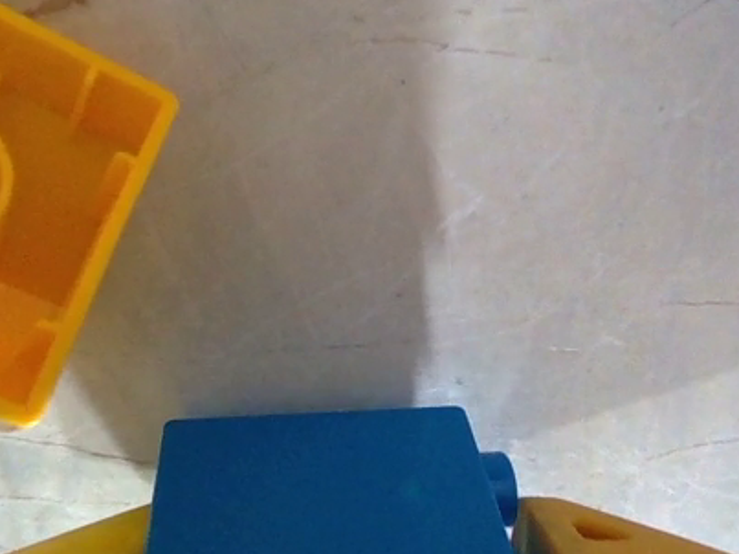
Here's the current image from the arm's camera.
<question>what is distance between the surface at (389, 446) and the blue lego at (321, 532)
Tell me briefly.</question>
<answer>roughly 1.5 cm</answer>
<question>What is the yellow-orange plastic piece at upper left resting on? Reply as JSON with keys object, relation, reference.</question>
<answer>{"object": "yellow-orange plastic piece", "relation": "on", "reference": "scratched pale grey surface"}</answer>
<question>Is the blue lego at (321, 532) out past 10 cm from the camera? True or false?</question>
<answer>false</answer>
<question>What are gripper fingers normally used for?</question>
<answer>They are used for grasping and holding objects.</answer>
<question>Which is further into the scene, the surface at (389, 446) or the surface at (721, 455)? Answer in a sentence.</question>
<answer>I think the surface at (721, 455).</answer>
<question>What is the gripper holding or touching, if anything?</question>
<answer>The gripper appears to be holding a blue block with a short round peg on its side.</answer>
